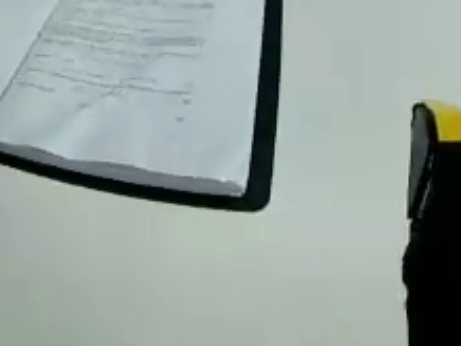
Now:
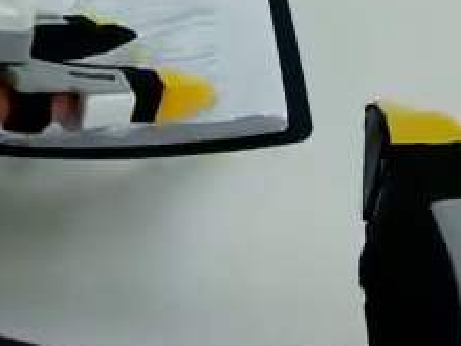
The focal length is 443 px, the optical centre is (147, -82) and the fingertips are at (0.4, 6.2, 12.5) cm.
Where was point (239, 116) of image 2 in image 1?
[196, 175]
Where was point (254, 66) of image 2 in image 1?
[225, 118]
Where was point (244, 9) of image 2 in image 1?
[232, 47]
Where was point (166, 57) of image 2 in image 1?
[139, 86]
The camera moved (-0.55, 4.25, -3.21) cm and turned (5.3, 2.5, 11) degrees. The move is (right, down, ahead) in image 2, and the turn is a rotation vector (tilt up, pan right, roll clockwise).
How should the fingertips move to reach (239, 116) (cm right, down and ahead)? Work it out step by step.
In image 1: (196, 175)
Lens distortion: too large to triangulate
Depth ≈ 25.2 cm
Right of the camera ≈ 5.7 cm
Down from the camera ≈ 12.3 cm
From the fingertips = (right, down, depth) - fingertips = (5.7, 12.3, 25.2) - (0.4, 6.2, 12.5) = (5.3, 6.1, 12.7) cm
If I closed now, would that point be between the fingertips? no
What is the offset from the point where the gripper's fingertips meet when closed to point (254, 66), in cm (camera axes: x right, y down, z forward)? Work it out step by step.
In image 1: (225, 118)
Lens distortion: too large to triangulate
Depth ≈ 29.2 cm
Right of the camera ≈ 7.5 cm
Down from the camera ≈ 10.3 cm
From the fingertips = (right, down, depth) - fingertips = (7.5, 10.3, 29.2) - (0.4, 6.2, 12.5) = (7.1, 4.1, 16.7) cm
If I closed now, would that point be between the fingertips? no
